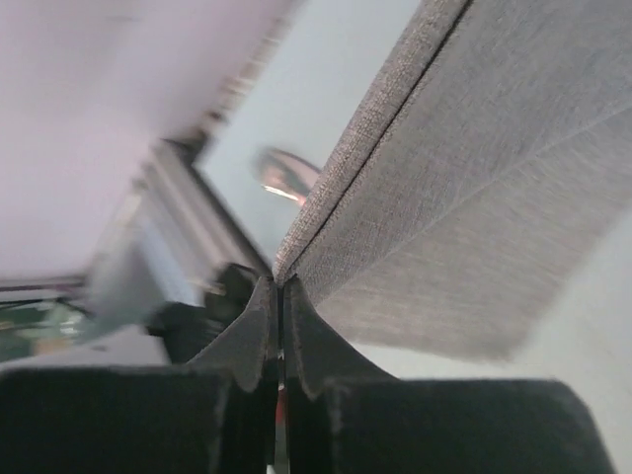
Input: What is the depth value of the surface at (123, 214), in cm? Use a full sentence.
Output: From the lens, the surface at (123, 214) is about 60.3 cm away.
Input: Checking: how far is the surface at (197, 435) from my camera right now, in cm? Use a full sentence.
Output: The image puts the surface at (197, 435) at a depth of 3.0 cm.
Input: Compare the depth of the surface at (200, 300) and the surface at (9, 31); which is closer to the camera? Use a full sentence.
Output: Between the surface at (200, 300) and the surface at (9, 31), the lens is nearest to the surface at (9, 31).
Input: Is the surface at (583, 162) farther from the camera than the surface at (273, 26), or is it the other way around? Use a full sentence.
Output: Between the surface at (583, 162) and the surface at (273, 26), the object deeper in the scene is the surface at (273, 26).
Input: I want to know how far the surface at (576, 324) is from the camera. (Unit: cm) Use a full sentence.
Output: Along the camera's viewing axis, the surface at (576, 324) is 30.0 cm out.
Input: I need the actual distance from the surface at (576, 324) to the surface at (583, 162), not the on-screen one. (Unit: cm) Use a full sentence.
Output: From the surface at (576, 324) to the surface at (583, 162) it is 11.0 cm.
